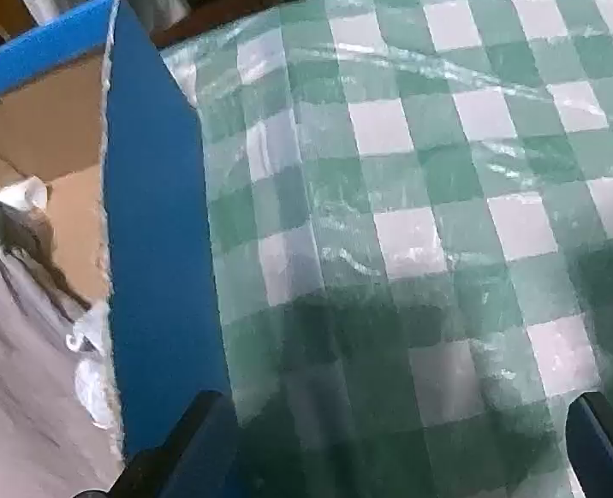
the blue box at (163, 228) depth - 20.5 cm.
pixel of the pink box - Not in view.
